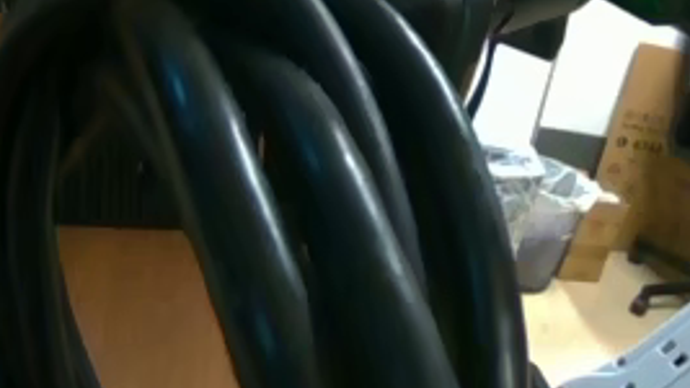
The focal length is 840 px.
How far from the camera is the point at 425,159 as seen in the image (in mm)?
79

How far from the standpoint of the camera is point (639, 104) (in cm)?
271.4

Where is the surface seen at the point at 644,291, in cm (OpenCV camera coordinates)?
(101.2, 33.0, 276.0)

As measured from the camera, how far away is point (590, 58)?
269.4cm

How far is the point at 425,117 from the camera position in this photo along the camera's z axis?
8.0cm

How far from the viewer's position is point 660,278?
291.2 centimetres

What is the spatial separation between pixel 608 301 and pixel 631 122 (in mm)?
603

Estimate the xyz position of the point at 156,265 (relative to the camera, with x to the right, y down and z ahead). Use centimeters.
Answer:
(-16.7, 6.2, 80.9)

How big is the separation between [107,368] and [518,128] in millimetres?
2274

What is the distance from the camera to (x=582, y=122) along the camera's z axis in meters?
2.797

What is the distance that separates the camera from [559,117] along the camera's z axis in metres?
2.797

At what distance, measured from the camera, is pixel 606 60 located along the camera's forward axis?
8.848 ft

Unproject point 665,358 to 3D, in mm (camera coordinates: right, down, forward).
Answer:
(170, 87, 435)

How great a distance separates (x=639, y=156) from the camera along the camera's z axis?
2802mm
